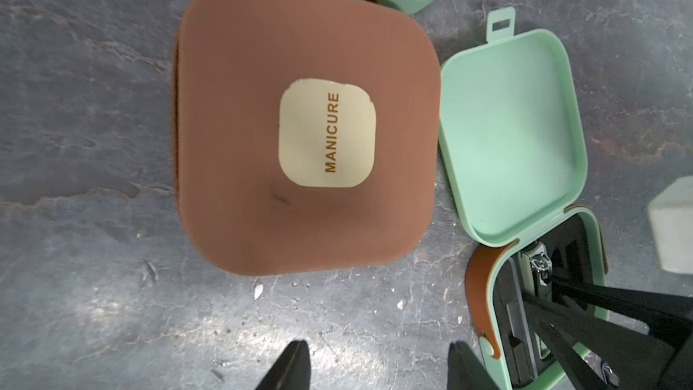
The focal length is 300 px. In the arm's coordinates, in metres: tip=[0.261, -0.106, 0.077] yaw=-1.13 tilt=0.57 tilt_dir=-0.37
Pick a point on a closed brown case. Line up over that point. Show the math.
Closed brown case: pixel (304, 149)
Going straight down, the gripper lands at: (319, 282)
Offset right in the image ≈ -0.012 m
Offset up in the image ≈ 0.062 m
Image right, in the arm's axes = (cos(yaw), sin(yaw)) = (cos(-1.13), sin(-1.13)) = (0.427, -0.904)
Image up, in the arm's axes = (-sin(yaw), cos(yaw)) = (0.904, 0.427)
Move = offset right × image right + offset up × image up = -0.012 × (0.427, -0.904) + 0.062 × (0.904, 0.427) = (0.051, 0.037) m
Target = tip + move = (0.261, -0.106) + (0.051, 0.037) = (0.312, -0.069) m
Distance to move = √(0.051² + 0.037²) = 0.063 m
Lined up before moving (within 0.02 m)? 0.063 ≥ 0.02, so no
